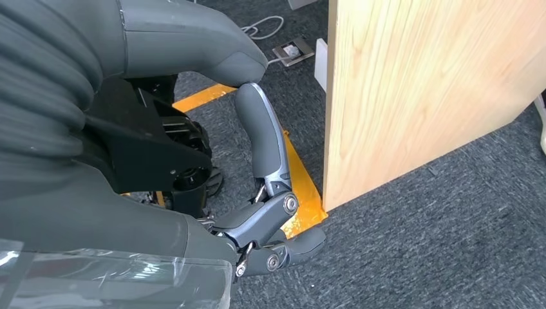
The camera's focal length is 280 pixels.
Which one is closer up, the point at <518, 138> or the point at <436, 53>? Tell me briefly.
The point at <436, 53>, by the look of it.
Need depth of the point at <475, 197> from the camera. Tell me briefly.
74.8 cm, roughly.
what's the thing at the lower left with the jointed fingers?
a grey robot hand
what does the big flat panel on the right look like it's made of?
It looks like light wood or a wood-grain laminate.
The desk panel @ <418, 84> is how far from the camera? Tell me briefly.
It's 43.0 cm away.
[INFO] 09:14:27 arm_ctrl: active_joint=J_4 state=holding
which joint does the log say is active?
The log gives the active joint as J_4.
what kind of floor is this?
It's a dark grey carpeted floor.
